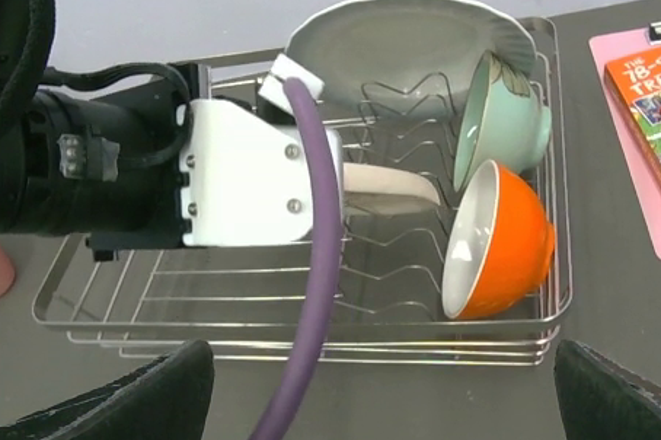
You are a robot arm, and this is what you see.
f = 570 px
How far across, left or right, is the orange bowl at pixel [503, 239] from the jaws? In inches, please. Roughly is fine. 3in right, more or less.
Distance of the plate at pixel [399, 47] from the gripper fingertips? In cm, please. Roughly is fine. The fingertips are 36cm from the plate at pixel [399, 47].
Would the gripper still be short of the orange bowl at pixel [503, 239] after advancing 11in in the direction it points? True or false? false
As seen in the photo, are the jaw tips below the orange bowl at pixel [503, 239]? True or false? True.
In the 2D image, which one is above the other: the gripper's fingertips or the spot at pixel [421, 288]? The spot at pixel [421, 288] appears above the gripper's fingertips in the 2D image.
